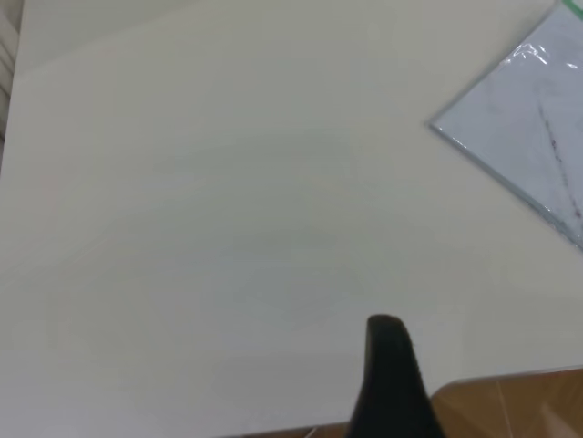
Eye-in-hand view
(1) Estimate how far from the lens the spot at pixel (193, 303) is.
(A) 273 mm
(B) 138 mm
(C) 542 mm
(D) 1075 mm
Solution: C
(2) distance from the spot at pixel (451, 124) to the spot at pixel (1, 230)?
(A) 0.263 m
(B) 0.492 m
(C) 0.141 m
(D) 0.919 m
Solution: B
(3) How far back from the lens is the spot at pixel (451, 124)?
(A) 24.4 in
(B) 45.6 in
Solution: A
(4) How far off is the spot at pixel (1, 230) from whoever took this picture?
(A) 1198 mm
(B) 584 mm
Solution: B
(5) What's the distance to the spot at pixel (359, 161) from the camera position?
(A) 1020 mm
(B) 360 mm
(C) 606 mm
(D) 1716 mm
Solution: C
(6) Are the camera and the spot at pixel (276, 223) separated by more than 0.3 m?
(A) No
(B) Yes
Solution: B
